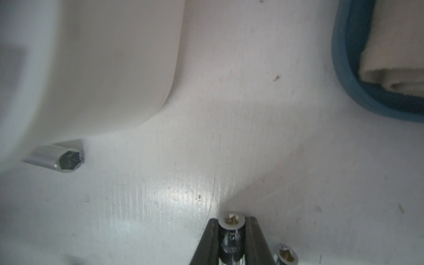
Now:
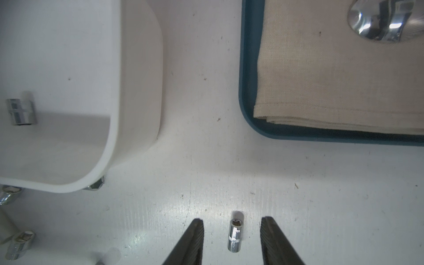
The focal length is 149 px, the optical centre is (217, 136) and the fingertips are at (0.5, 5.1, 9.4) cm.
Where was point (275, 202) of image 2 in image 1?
[356, 229]
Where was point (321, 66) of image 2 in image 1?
out of view
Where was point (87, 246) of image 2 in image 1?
[59, 246]
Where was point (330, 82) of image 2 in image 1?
out of view
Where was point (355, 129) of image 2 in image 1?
out of view
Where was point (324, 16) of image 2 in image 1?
out of view
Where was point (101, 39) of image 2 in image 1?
out of view
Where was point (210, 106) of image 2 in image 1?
[266, 51]
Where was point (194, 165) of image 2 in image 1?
[224, 152]
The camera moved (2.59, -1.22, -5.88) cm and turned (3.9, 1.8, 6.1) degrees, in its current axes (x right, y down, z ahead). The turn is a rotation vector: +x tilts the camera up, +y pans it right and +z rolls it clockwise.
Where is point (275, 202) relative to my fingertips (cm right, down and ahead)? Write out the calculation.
Match in image 1: (356, 229)
Lens distortion: small
With the camera's turn undone = (356, 229) rotated by (-3.9, -1.8, -6.1) degrees = (363, 225)
Shift in x = 363 - 275 = 88 px
Pixels from centre = 363 - 217 = 146 px
Depth = (focal length * move right - pixels from centre * move ahead) / shift = (149 * 2.59 - 146 * (-5.88)) / 88 = (385.91 - (-858.48)) / 88 = 1244.39 / 88 = 14.1 cm
Right of the camera: about 5.5 cm
Down from the camera: about 5.8 cm
From the fingertips = (right, down, depth) - fingertips = (5.5, 5.8, 14.1) - (0.5, 5.1, 9.4) = (5.0, 0.7, 4.7) cm
Would the fingertips close on that exact spot? no
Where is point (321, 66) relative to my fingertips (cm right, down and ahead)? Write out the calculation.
Match in image 1: out of view, so can't triangulate
Depth by eye: about 11.6 cm
Right of the camera: about 8.1 cm
Down from the camera: about -5.1 cm
From the fingertips = (right, down, depth) - fingertips = (8.1, -5.1, 11.6) - (0.5, 5.1, 9.4) = (7.6, -10.2, 2.2) cm
Would the fingertips close on that exact spot? no
